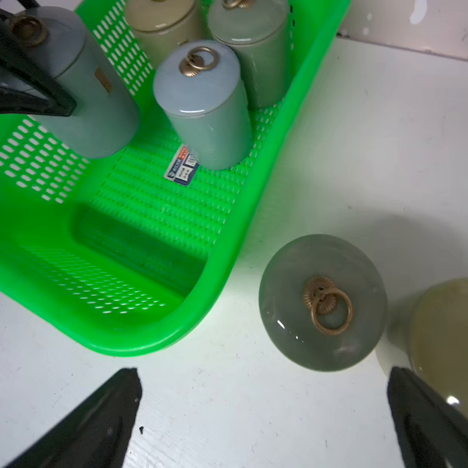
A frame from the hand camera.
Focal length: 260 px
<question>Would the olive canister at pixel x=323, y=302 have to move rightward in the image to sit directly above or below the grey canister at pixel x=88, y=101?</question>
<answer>No.</answer>
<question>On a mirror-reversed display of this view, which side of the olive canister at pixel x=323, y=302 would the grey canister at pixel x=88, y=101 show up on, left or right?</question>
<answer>Right.</answer>
